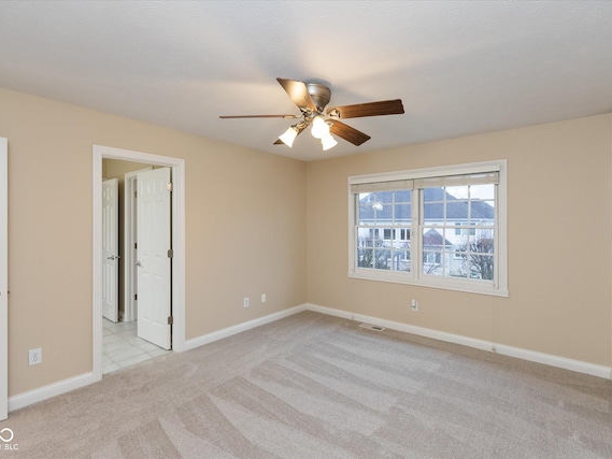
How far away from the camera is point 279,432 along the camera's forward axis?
2221 mm

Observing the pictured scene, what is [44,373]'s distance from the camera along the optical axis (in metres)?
2.65

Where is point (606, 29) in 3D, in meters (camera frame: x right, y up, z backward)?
(1.56, 1.04, -1.66)

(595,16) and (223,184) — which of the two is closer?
(595,16)

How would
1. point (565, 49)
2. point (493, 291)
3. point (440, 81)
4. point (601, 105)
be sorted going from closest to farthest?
point (565, 49)
point (440, 81)
point (601, 105)
point (493, 291)

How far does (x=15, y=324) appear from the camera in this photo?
8.22ft

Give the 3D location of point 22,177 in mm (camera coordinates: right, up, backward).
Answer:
(-2163, 394, -2529)

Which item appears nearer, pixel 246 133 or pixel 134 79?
pixel 134 79

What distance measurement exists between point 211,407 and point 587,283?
138 inches

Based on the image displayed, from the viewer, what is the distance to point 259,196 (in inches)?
176

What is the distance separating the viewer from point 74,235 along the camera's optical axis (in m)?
2.82

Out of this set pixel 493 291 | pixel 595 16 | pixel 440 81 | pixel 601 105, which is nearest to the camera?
pixel 595 16

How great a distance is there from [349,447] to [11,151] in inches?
125

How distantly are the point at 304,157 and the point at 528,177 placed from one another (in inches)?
111

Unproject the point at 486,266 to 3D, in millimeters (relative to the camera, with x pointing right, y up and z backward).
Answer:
(2060, -416, -3681)

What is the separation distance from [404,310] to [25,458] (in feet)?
12.2

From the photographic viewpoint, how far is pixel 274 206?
4708mm

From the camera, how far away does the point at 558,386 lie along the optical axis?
2.78 m

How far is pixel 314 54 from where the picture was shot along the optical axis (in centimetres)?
192

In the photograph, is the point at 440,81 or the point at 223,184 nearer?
the point at 440,81

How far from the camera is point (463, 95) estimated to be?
253 centimetres

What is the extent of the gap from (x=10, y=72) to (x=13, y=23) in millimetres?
717

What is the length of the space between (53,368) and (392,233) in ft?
12.5
